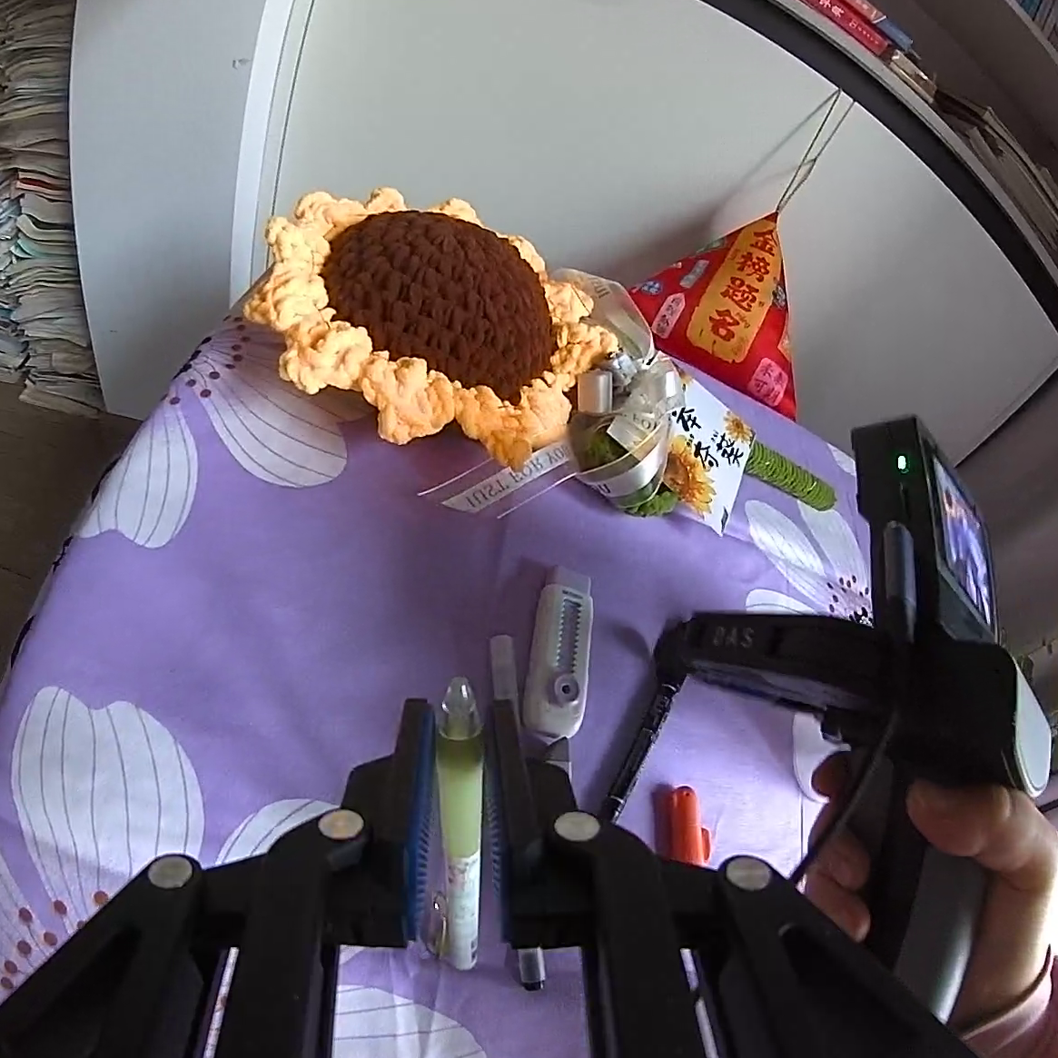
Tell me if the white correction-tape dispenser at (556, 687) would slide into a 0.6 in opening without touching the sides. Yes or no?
No.
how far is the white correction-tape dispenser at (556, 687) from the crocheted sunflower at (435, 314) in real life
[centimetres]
About 17.4 cm apart.
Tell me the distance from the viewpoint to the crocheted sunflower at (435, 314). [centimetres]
It's about 23.7 cm away.
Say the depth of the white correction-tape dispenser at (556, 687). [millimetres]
That's 218 mm.
